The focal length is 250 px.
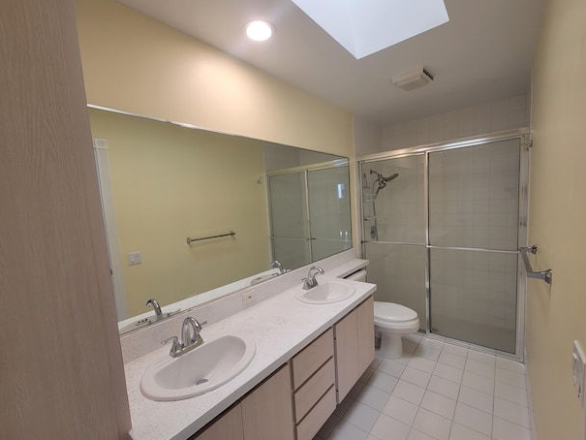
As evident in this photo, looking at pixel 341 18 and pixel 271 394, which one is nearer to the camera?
pixel 271 394

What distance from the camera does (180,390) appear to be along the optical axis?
93 centimetres

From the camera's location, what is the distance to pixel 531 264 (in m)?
1.64

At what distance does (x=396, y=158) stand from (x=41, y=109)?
9.45 feet

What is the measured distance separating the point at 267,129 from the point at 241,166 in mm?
360

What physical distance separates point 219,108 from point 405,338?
2733mm

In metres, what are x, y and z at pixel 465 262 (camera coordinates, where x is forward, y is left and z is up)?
(2.73, -1.86, -0.45)

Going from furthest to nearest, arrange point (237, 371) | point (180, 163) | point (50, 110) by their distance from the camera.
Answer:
point (180, 163), point (237, 371), point (50, 110)

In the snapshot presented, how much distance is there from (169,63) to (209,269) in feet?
3.82

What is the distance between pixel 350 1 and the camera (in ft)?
5.50

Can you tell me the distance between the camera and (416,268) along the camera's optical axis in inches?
116

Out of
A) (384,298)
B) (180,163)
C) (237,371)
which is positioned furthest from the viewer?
(384,298)

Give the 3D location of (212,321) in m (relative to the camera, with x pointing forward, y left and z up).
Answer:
(1.46, 0.47, -0.59)

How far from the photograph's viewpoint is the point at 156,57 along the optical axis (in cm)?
128

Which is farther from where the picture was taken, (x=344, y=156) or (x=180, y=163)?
(x=344, y=156)

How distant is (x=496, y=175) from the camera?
100 inches

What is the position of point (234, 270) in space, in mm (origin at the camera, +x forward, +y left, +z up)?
(1714, 395, -346)

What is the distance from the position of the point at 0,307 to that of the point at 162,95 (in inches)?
44.2

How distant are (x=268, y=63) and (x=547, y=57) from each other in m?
1.52

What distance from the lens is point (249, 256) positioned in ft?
6.00

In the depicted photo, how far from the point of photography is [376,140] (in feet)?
10.9

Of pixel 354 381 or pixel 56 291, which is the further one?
pixel 354 381

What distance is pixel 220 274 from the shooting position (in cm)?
163
